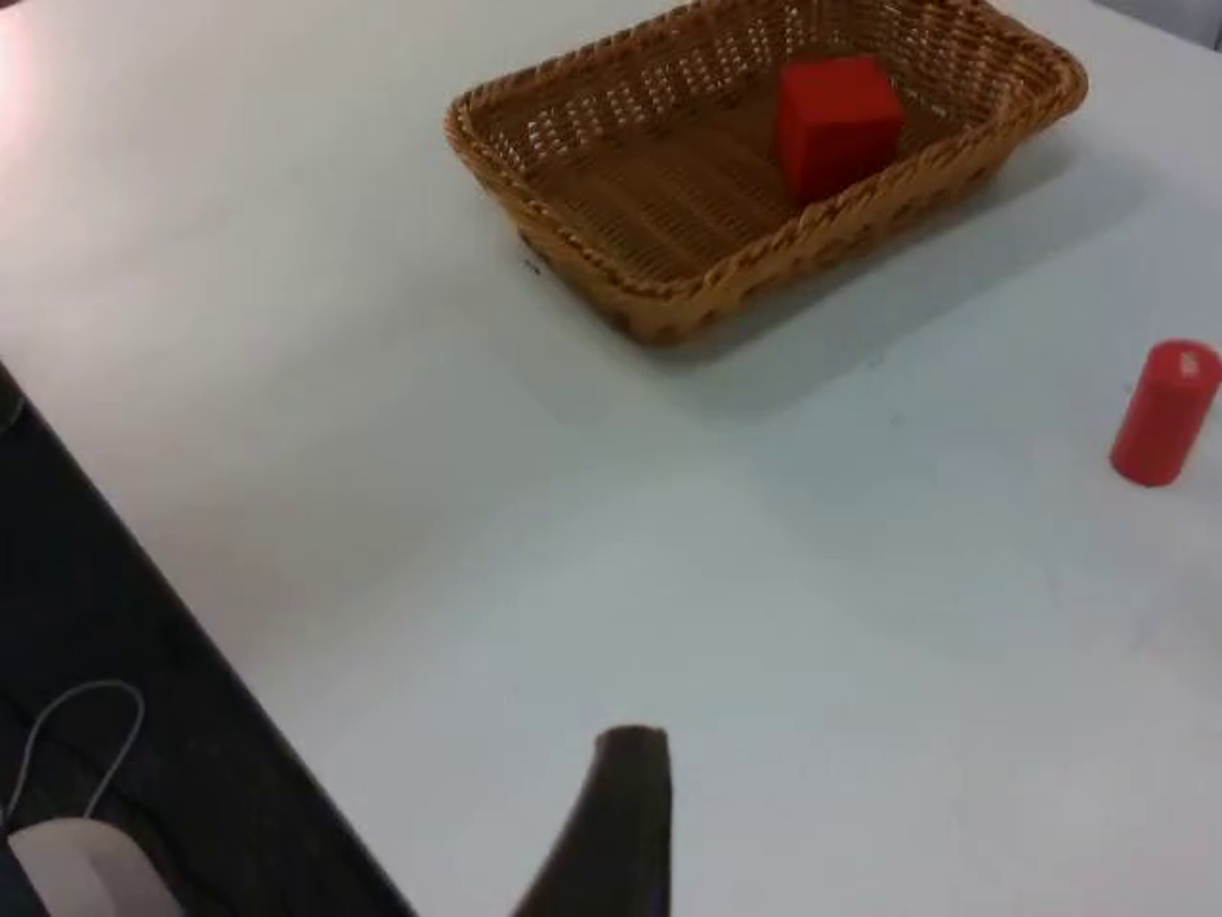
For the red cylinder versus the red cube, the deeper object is the red cube.
